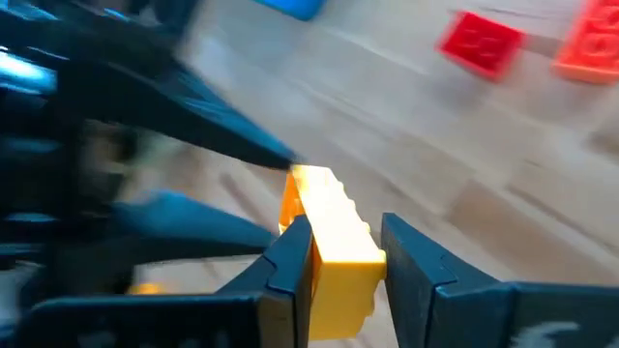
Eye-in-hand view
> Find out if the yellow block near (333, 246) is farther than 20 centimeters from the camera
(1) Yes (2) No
2
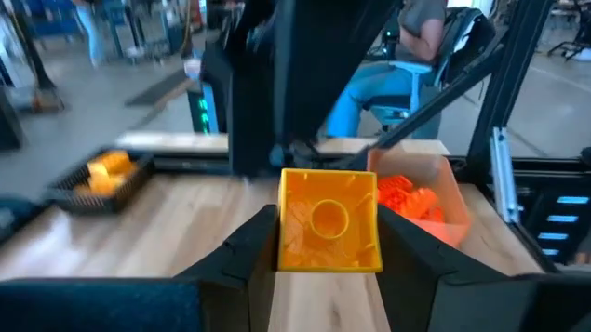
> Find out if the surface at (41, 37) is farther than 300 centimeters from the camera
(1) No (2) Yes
2
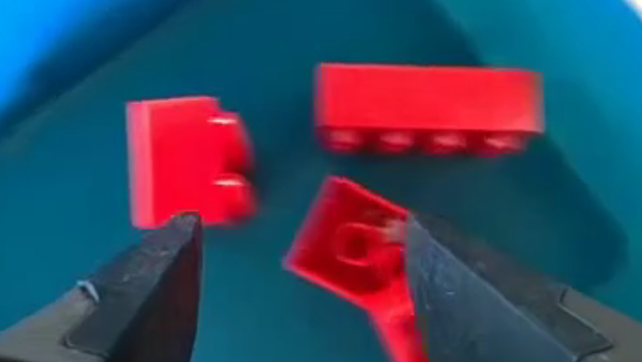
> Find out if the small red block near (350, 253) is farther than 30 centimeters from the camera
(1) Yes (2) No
2
